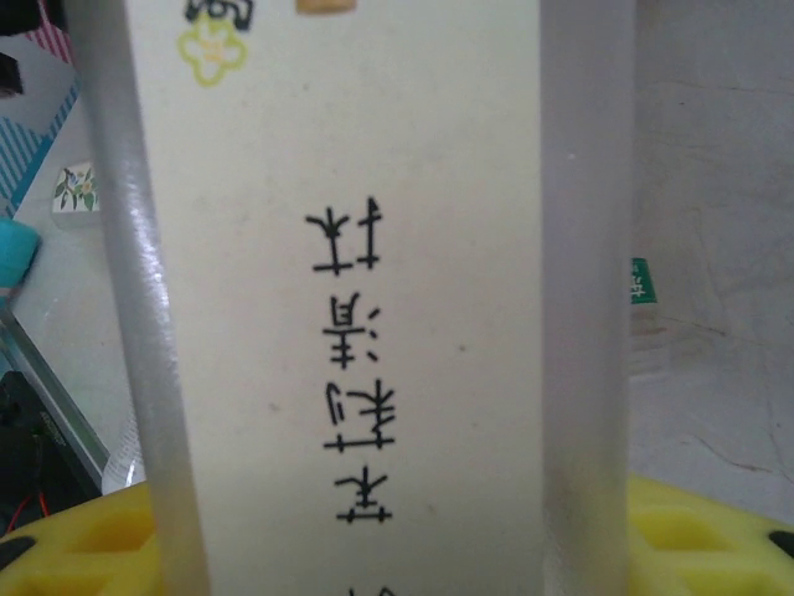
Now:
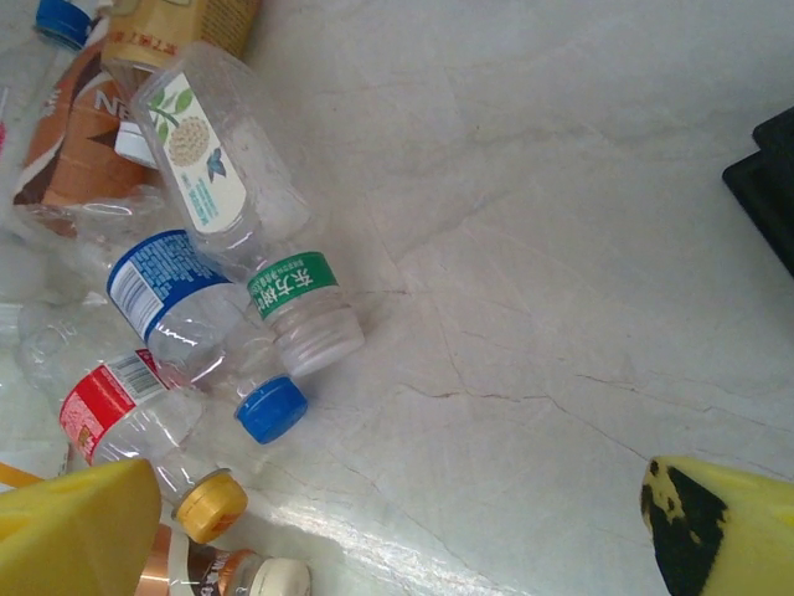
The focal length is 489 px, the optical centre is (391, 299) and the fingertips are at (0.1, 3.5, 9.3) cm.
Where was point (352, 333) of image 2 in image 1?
[666, 362]
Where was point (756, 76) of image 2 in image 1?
out of view
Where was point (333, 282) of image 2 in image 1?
[654, 299]
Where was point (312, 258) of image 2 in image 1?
[643, 267]
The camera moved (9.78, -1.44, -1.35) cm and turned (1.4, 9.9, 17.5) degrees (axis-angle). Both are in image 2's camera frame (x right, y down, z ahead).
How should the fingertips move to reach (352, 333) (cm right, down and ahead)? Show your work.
In image 1: (666, 362)
Lens distortion: small
Without the rotation = (666, 362) rotated by (-1.4, -9.9, -17.5) degrees = (572, 302)
Parallax in x = 572 − 352 = 220 px
Pixels from centre = 572 − 391 = 181 px
Depth = (focal length × move right − pixels from centre × move ahead) / parallax = (489 × 9.78 − 181 × (-1.35)) / 220 = (4782.42 − (-244.35)) / 220 = 5026.77 / 220 = 22.8 cm
Right of the camera = (x − centre x) × depth / focal length = (352 − 391) × 22.8 / 489 = -1.8 cm
Down from the camera = (y − centre y) × depth / focal length = (333 − 299) × 22.8 / 489 = 1.6 cm
From the fingertips = (right, down, depth) − fingertips = (-1.8, 1.6, 22.8) − (0.1, 3.5, 9.3) = (-1.9, -1.9, 13.5) cm
Between the fingers? no
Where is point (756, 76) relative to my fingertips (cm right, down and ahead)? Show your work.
In image 1: out of view, so can't triangulate
Depth ≈ 19.7 cm
Right of the camera ≈ 14.9 cm
Down from the camera ≈ -9.1 cm
From the fingertips = (right, down, depth) − fingertips = (14.9, -9.1, 19.7) − (0.1, 3.5, 9.3) = (14.8, -12.6, 10.4) cm
Between the fingers? no
